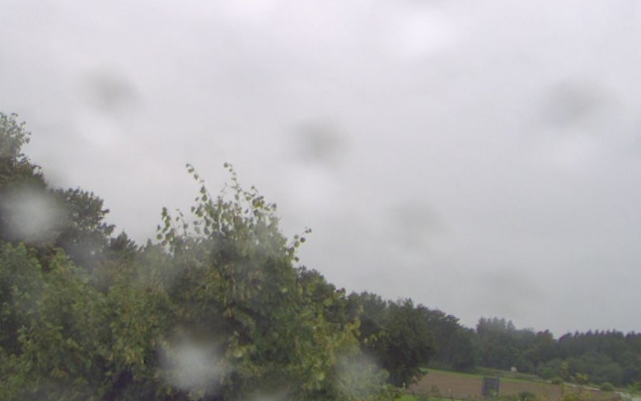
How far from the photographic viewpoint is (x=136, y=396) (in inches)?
317

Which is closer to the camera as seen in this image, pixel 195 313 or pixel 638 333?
pixel 638 333

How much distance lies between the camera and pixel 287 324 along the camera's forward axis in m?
8.11

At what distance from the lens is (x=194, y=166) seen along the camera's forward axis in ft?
26.4

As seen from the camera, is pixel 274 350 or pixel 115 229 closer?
pixel 274 350

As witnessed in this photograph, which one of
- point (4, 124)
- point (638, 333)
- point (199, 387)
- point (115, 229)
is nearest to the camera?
point (638, 333)

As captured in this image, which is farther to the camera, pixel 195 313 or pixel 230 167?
pixel 230 167

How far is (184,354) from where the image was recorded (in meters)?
7.08

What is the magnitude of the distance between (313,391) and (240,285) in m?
1.39

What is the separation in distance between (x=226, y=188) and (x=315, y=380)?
1.98 m

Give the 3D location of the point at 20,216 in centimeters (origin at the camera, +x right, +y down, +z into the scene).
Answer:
(-739, 28, 1934)

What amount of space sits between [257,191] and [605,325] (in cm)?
371

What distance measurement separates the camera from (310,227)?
28.7 ft

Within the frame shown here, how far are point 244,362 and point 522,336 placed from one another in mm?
2493

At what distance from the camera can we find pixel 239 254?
8.23 metres

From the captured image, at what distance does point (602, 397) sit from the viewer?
5731 millimetres

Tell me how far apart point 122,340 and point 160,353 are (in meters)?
0.40

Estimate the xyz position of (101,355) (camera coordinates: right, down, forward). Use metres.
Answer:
(-2.26, 1.52, 8.12)

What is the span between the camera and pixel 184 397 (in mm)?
7231

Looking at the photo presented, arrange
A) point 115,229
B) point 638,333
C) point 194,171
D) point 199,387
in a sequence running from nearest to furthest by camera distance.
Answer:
point 638,333 < point 199,387 < point 194,171 < point 115,229

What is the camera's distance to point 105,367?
8588 mm

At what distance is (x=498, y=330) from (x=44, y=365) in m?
4.82

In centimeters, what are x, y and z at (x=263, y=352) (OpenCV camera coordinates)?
(-56, 143, 794)
